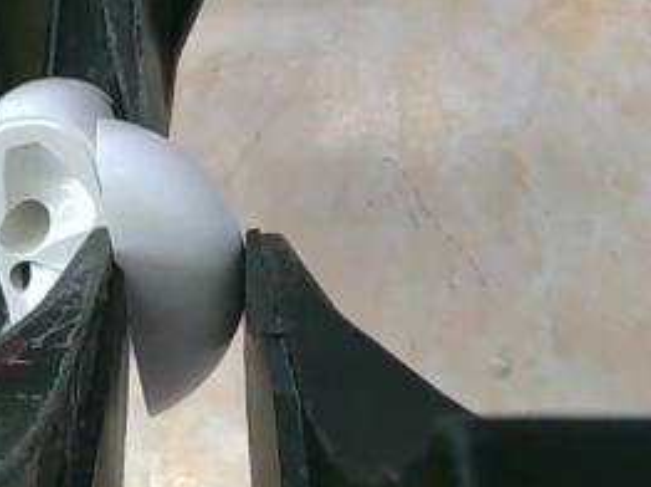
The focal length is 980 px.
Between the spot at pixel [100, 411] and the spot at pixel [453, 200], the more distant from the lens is the spot at pixel [453, 200].
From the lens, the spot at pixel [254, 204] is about 0.43 m away.
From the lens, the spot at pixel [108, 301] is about 0.12 m away.
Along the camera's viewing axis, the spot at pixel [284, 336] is 0.11 m out.
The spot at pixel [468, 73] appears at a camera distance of 0.43 m.
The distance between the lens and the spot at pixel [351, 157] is 0.43 m.
